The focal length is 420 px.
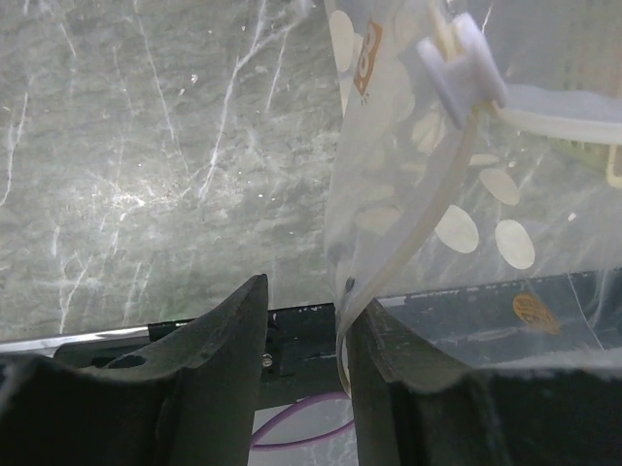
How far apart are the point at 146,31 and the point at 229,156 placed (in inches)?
3.99

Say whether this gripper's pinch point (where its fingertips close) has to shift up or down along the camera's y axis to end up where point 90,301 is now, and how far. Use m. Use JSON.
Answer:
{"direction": "down", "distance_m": 0.041}

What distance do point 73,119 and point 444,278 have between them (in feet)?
1.169

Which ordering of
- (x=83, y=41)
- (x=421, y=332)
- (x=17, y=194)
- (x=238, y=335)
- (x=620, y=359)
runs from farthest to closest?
(x=620, y=359)
(x=421, y=332)
(x=17, y=194)
(x=83, y=41)
(x=238, y=335)

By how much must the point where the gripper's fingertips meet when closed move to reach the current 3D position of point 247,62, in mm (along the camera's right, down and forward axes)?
(-44, -141, 155)

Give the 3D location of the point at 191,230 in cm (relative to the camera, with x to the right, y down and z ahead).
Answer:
(-9.9, -0.2, 35.3)

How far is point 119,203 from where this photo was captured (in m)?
0.331

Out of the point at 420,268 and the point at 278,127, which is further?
the point at 420,268

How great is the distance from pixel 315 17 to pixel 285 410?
387 millimetres

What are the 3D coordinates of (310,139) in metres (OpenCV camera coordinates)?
(0.000, -0.075, 0.338)

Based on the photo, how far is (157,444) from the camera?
2.26 inches

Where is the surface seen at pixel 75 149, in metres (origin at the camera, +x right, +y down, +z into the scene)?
(-0.171, -0.061, 0.308)

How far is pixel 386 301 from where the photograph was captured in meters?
0.429

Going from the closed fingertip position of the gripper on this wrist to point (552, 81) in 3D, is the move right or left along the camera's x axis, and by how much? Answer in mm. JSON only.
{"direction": "right", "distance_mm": 210}

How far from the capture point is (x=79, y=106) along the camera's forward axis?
0.970ft

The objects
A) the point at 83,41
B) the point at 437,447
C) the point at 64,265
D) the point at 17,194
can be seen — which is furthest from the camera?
the point at 64,265

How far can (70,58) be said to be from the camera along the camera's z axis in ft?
0.925

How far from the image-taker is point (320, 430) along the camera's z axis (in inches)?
19.35

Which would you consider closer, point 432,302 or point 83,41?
point 83,41

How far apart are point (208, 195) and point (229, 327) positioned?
25.9cm

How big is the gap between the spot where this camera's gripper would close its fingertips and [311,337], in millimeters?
291

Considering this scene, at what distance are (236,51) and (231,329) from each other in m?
0.257

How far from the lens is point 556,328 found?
0.496m

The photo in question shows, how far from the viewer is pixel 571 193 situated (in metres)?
0.414

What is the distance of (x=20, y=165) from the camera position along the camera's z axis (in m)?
0.305

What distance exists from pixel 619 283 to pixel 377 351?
538 millimetres

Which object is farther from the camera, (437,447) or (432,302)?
(432,302)
